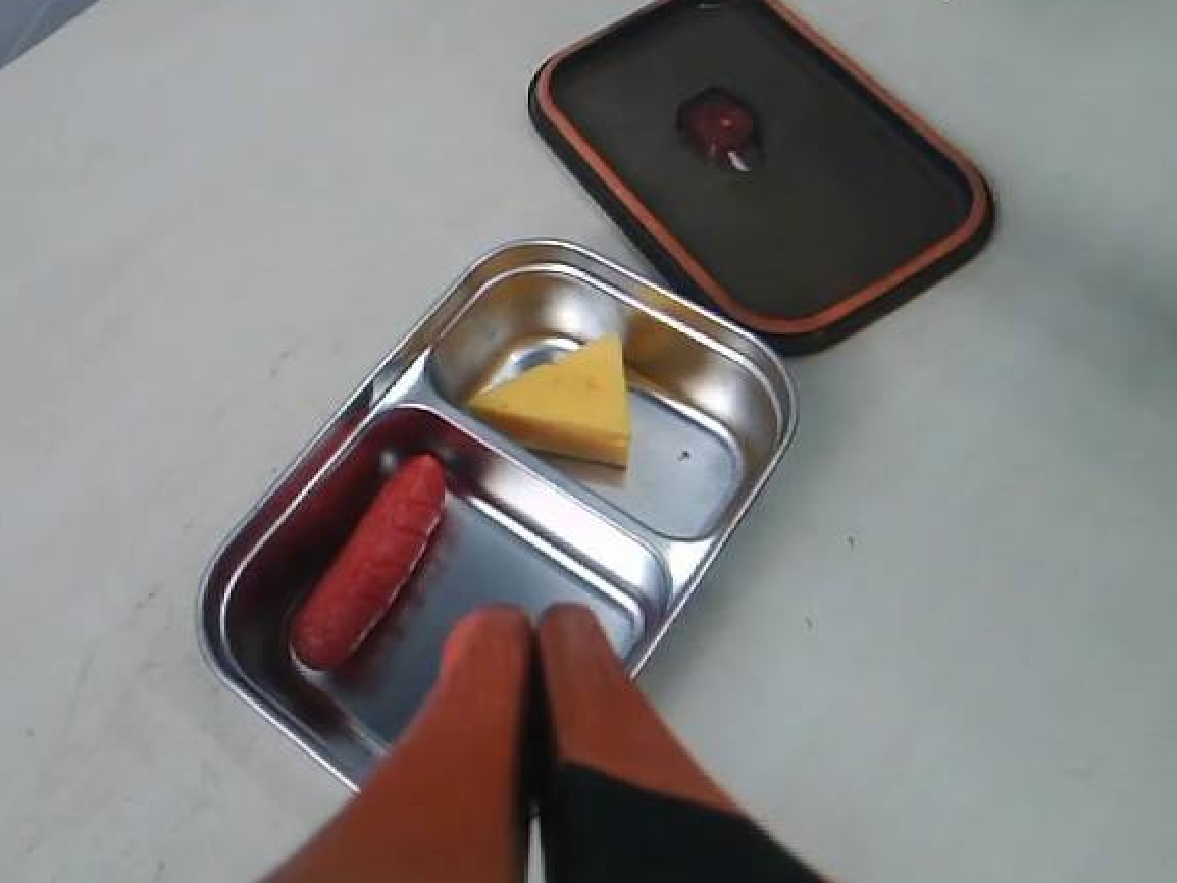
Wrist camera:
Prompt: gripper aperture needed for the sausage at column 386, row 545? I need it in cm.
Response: 2.8

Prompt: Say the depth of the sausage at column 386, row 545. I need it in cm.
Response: 40.2

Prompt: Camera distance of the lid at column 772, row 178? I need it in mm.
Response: 502

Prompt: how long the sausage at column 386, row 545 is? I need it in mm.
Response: 95

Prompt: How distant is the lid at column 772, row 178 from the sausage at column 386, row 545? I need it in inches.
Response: 10.5

